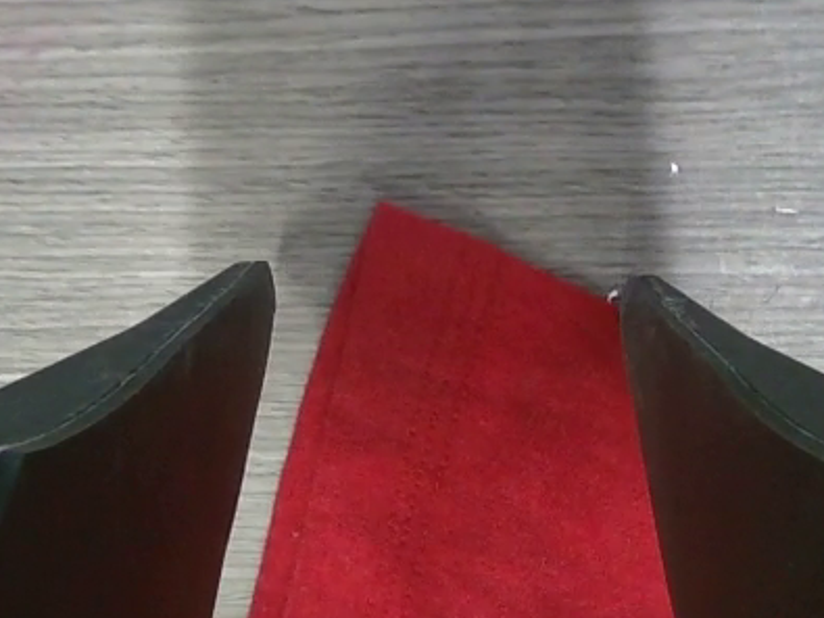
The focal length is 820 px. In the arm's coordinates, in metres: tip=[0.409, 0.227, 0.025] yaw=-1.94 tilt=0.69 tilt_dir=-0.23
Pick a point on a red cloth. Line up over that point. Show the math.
Red cloth: pixel (462, 548)
Spot straight below the gripper: (447, 282)
Error right in the image: about 0.002 m
Error up in the image: about -0.056 m
Image right, in the arm's axes = (cos(yaw), sin(yaw)) = (cos(-1.94), sin(-1.94)) = (-0.361, -0.933)
Image up, in the arm's axes = (-sin(yaw), cos(yaw)) = (0.933, -0.361)
Move = error right * image right + error up * image up = 0.002 * (-0.361, -0.933) + (-0.056) * (0.933, -0.361) = (-0.053, 0.018) m
New position = tip + move = (0.409, 0.227) + (-0.053, 0.018) = (0.356, 0.245) m
Length of the move = sqrt((-0.053)^2 + 0.018^2) = 0.056 m
Lined up to begin with (within 0.02 m)? 0.056 >= 0.02, so no
